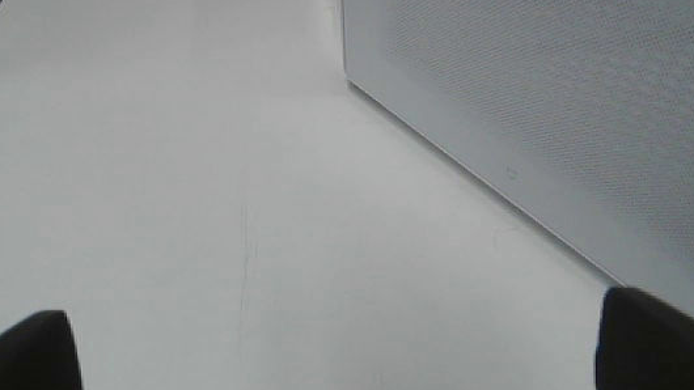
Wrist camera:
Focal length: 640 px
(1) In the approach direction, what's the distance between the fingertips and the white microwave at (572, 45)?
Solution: Estimated 24.1 cm.
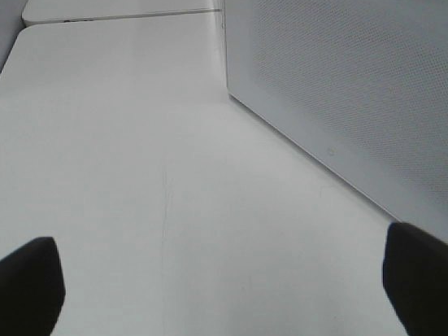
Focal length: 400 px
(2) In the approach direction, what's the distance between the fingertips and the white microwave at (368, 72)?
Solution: Estimated 24.1 cm.
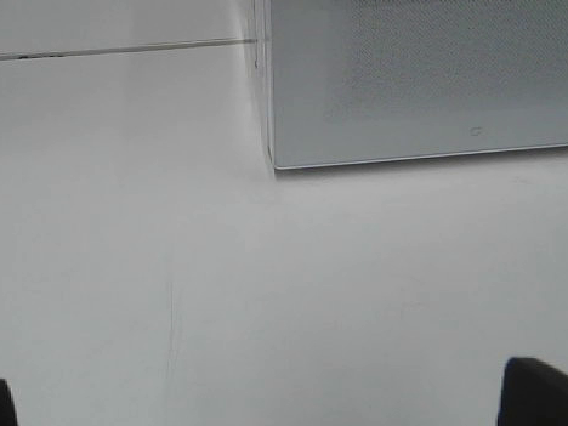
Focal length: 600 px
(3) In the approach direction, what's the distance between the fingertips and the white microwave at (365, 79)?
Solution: Estimated 40.3 cm.
